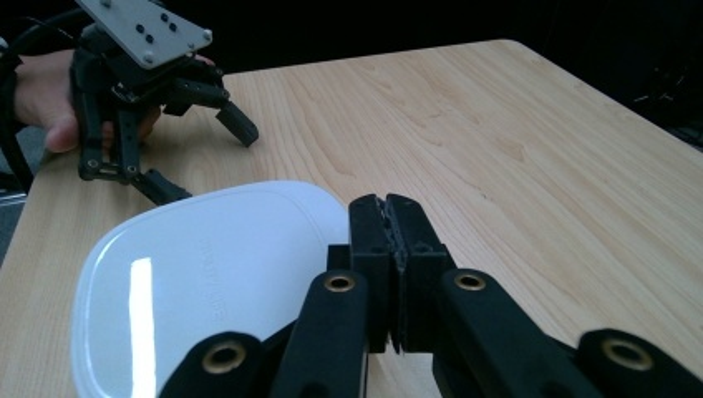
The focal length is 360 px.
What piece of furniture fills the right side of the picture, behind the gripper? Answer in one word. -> Table
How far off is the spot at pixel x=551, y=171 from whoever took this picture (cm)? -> 33 cm.
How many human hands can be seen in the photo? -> There is one human hand, at the upper left.
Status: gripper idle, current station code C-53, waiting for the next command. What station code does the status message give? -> Station code C-53
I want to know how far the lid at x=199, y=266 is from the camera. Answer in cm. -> 12 cm.
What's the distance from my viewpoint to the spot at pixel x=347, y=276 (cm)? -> 7 cm.
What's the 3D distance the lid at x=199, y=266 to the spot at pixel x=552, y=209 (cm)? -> 28 cm.
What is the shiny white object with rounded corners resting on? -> It is resting on the light wooden table.
